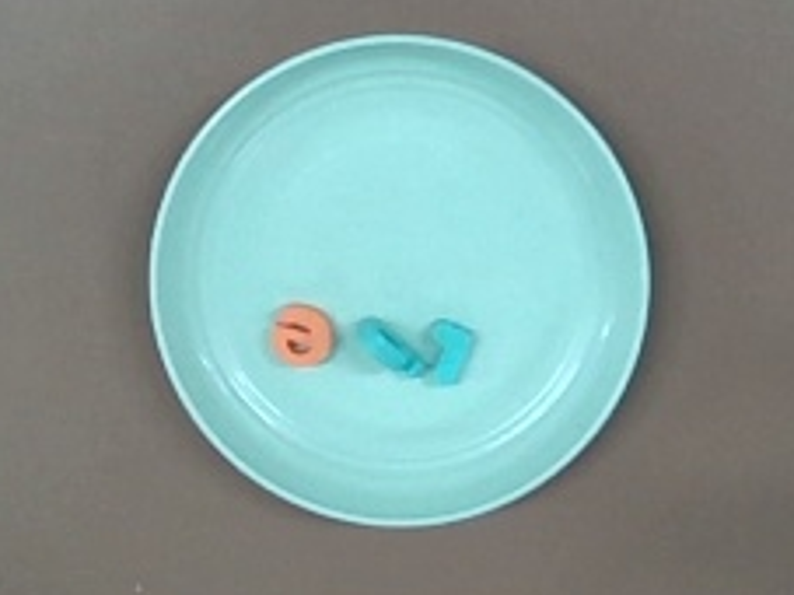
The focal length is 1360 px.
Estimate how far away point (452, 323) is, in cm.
55.7
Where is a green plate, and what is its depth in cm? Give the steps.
Location: (397, 180)
Endpoints: (152, 280), (648, 280)
Span in pixels = 648 - 152 = 496 px
True span ~ 19.8 cm
Depth = focal length * true span / span in pixels = 1360 * 19.8 / 496 = 54.3 cm
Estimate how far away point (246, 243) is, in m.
0.555
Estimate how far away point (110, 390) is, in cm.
57.4
